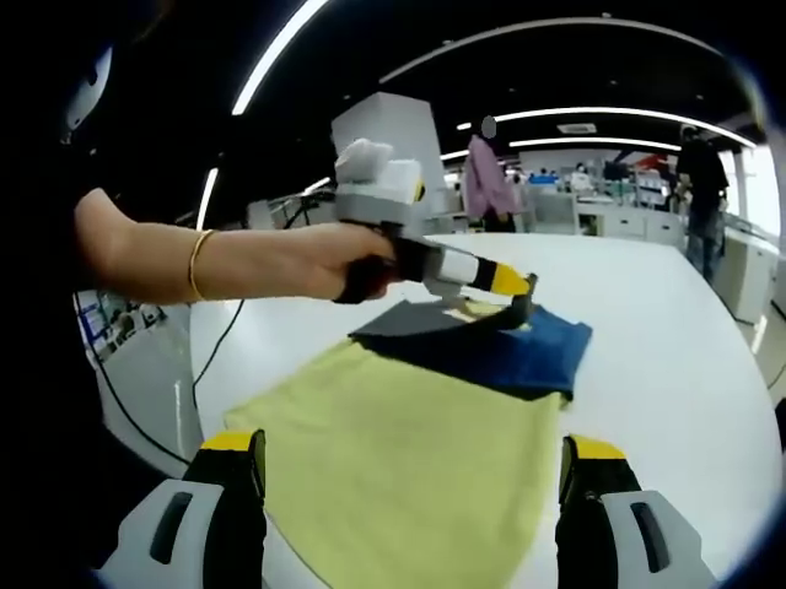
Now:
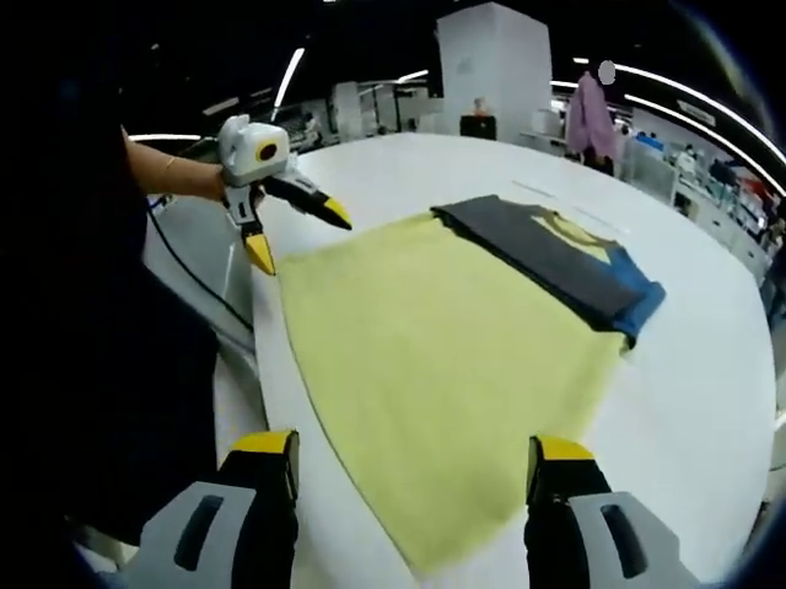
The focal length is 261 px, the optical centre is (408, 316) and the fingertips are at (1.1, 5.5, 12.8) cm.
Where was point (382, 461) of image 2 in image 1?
[366, 580]
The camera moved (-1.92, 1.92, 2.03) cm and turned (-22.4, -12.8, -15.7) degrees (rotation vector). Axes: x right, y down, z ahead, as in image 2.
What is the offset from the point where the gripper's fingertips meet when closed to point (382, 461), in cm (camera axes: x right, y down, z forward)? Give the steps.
In image 1: (366, 580)
Lens distortion: too large to triangulate
Depth by eye ~ 14.0 cm
Right of the camera ~ -1.6 cm
Down from the camera ~ 8.8 cm
From the fingertips = (right, down, depth) - fingertips = (-1.6, 8.8, 14.0) - (1.1, 5.5, 12.8) = (-2.7, 3.3, 1.2) cm
Between the fingers? no
